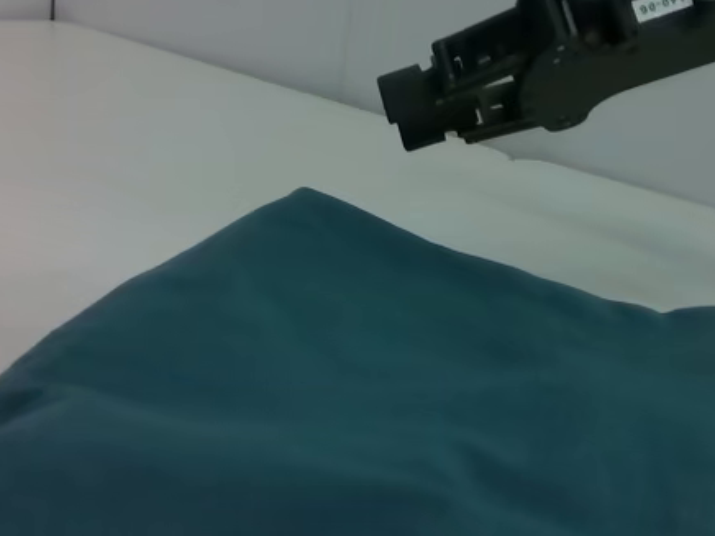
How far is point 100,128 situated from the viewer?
727 mm

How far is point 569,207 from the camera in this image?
71.7 centimetres

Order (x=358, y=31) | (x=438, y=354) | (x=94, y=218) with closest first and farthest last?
(x=438, y=354) → (x=94, y=218) → (x=358, y=31)

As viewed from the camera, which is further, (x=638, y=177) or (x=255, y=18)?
(x=255, y=18)

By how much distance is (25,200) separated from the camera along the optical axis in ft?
1.831

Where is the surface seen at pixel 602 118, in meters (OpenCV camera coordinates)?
(0.200, -0.122, 0.808)

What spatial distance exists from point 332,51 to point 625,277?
46.3 centimetres

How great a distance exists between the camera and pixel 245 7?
997mm

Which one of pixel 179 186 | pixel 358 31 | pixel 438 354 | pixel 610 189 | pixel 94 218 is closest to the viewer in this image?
pixel 438 354

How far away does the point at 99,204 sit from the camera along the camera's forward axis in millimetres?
573

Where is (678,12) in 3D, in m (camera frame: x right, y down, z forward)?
(0.118, -0.094, 0.362)

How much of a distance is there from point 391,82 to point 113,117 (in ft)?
1.322

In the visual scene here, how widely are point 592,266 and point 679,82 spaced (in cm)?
24.5

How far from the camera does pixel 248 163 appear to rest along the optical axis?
2.304ft

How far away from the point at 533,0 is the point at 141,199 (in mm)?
298

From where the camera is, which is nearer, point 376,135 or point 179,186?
point 179,186

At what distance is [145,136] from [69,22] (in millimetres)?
461

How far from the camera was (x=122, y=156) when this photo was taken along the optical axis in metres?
0.671

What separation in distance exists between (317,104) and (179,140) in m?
0.234

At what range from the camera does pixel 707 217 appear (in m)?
0.744

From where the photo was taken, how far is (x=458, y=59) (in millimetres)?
395

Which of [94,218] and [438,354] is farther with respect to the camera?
[94,218]

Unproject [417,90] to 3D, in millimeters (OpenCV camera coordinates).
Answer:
(25, -73, 408)
